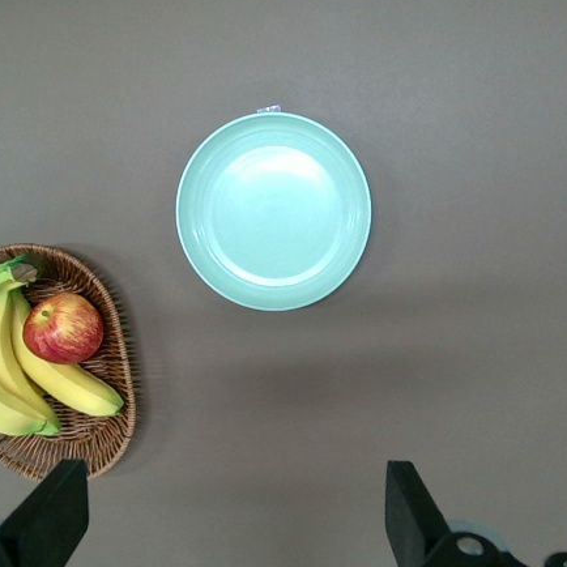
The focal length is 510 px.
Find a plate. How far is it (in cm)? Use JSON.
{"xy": [273, 199], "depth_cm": 52.5}
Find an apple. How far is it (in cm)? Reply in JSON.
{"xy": [64, 327], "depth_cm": 50.5}
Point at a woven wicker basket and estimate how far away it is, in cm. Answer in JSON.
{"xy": [97, 440], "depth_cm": 58.1}
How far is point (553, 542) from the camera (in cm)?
55.5
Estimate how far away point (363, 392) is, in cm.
55.3
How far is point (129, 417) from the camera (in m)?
0.56
